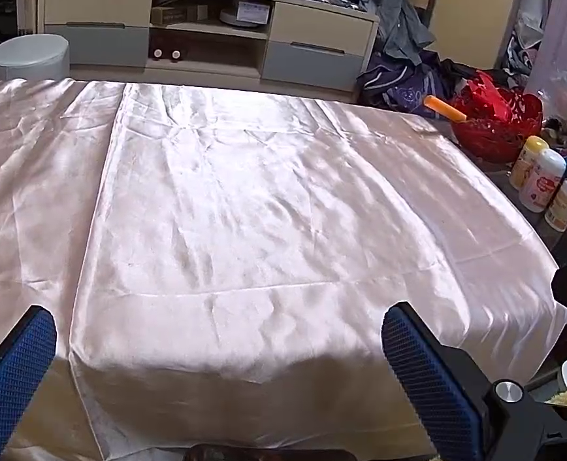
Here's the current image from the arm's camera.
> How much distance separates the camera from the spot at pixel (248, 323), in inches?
Estimated at 12.8in.
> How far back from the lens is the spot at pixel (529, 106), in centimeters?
Around 72.1cm.
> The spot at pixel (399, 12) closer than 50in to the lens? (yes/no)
No.
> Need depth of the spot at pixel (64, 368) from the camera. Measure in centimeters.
The depth is 26.0cm.
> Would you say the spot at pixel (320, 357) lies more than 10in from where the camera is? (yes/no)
Yes.
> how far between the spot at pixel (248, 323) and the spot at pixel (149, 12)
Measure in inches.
I get 59.7in.
